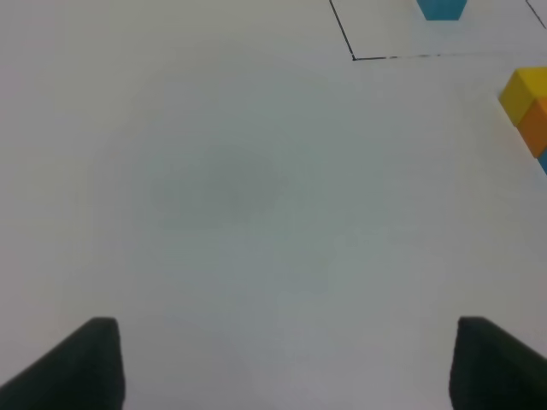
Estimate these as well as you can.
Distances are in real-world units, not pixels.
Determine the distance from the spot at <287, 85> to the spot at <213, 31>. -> around 4.1 inches
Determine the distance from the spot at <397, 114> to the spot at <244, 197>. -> around 6.8 inches
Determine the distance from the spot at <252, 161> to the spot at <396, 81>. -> around 7.0 inches
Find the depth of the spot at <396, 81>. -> around 20.2 inches
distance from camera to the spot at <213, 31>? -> around 21.0 inches
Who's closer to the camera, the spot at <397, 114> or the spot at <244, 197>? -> the spot at <244, 197>
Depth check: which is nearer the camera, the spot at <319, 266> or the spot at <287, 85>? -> the spot at <319, 266>
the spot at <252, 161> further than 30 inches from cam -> no
